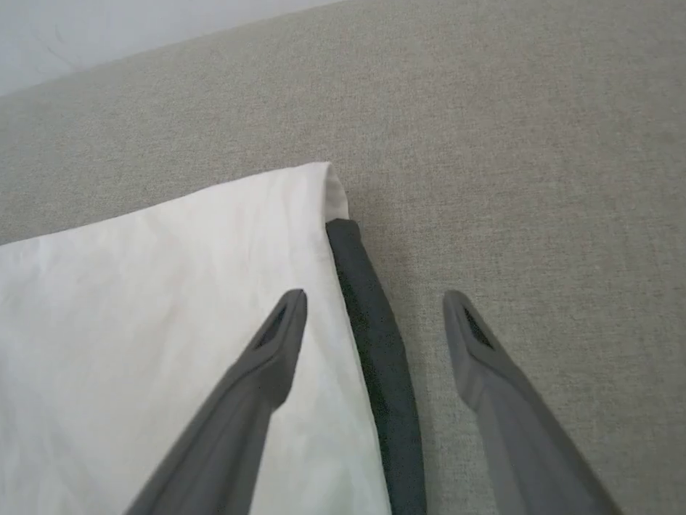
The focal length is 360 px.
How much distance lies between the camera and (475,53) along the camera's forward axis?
24.8 cm

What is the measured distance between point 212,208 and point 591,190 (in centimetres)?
21.7

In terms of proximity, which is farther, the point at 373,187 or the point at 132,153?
the point at 132,153

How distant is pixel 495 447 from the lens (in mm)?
69

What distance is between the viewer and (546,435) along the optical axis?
62mm

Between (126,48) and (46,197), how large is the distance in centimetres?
38.2

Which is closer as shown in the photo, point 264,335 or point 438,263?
point 264,335

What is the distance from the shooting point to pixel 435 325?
16.9 cm

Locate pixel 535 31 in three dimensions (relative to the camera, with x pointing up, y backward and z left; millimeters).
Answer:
(167, -247, -141)

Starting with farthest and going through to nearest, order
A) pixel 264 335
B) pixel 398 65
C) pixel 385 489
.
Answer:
pixel 398 65, pixel 385 489, pixel 264 335

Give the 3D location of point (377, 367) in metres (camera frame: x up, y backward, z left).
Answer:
(-0.048, -0.155, -0.015)

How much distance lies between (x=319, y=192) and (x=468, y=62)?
158 millimetres

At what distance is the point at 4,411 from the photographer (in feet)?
0.707

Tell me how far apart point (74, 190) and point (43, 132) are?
12.7 centimetres

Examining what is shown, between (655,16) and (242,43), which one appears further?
(242,43)

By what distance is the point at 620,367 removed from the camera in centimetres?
14.1

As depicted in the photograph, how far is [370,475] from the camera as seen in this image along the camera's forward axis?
0.465 ft

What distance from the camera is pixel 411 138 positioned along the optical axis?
0.727 feet

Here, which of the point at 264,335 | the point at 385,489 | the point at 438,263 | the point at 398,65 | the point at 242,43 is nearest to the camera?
the point at 264,335

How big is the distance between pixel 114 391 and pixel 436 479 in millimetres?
167

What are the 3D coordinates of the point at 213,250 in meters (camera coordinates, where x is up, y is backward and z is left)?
(0.004, -0.217, 0.076)

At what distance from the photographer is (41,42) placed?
21.73 inches

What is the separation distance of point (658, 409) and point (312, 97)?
0.270 meters
